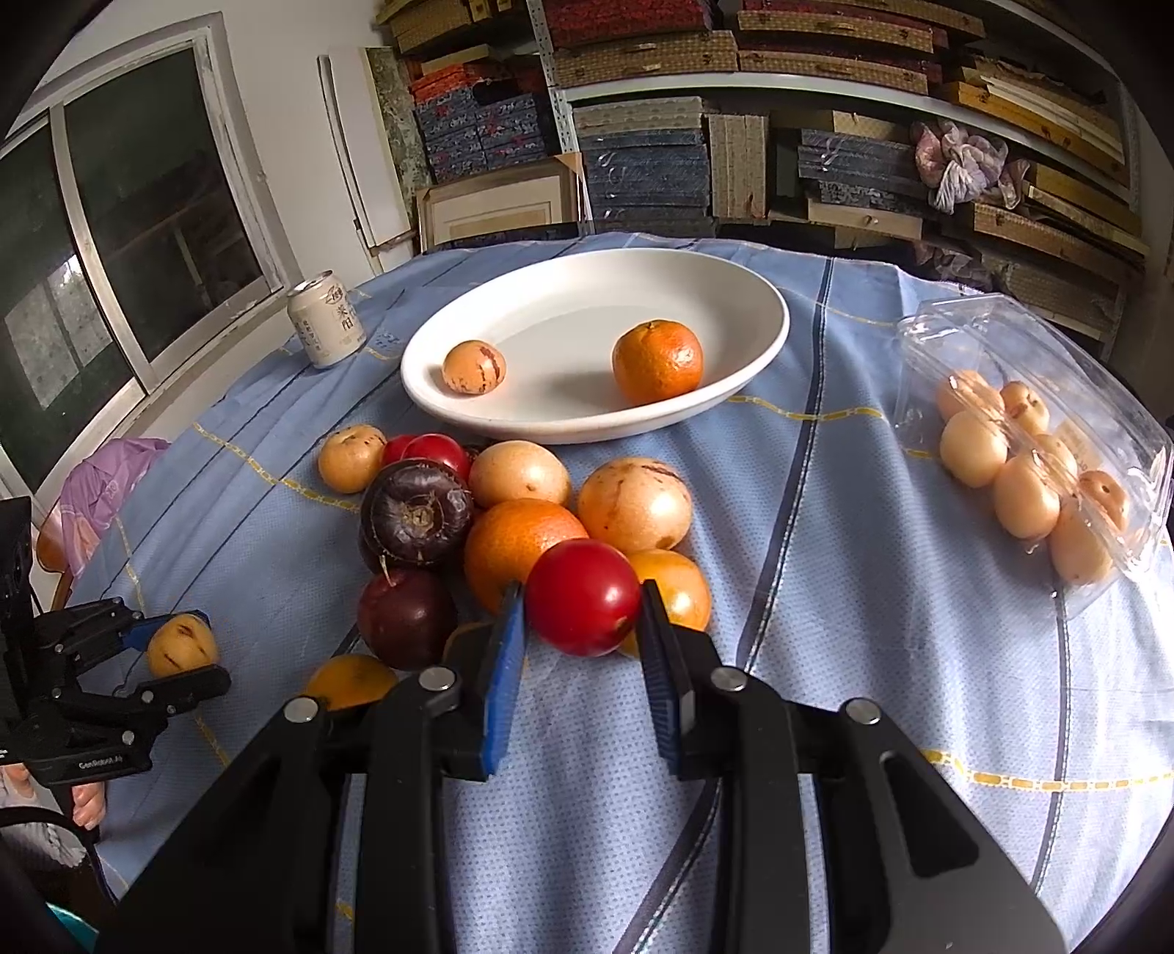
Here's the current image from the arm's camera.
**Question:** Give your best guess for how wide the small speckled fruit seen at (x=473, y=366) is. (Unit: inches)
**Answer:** Just about 1.6 inches.

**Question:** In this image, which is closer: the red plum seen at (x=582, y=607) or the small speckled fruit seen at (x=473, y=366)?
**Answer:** The red plum, it seems.

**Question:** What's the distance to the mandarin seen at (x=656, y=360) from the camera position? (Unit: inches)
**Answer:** Its depth is about 8.4 inches.

